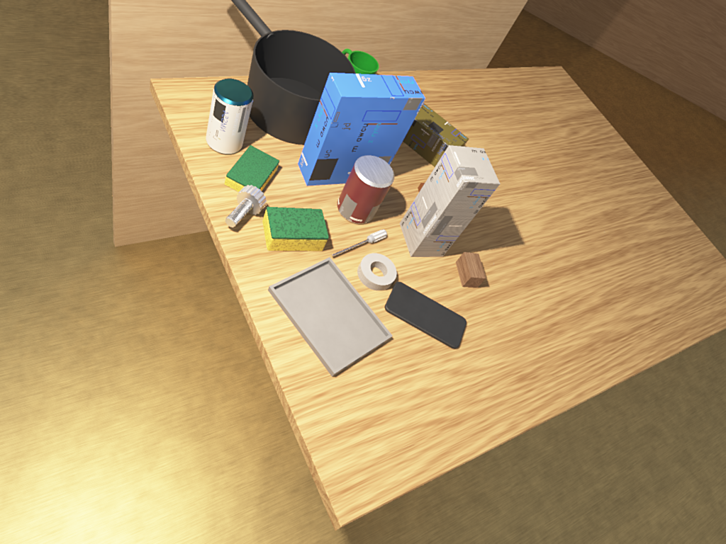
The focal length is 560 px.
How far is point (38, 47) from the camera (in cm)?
218.7
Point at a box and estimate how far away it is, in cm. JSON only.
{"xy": [448, 201], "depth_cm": 90.7}
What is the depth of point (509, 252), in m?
1.13
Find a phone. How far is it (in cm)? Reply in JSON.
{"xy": [426, 314], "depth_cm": 95.4}
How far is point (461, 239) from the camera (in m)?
1.10
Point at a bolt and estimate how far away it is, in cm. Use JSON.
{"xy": [247, 205], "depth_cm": 92.1}
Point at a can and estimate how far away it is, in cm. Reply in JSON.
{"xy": [229, 115], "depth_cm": 93.5}
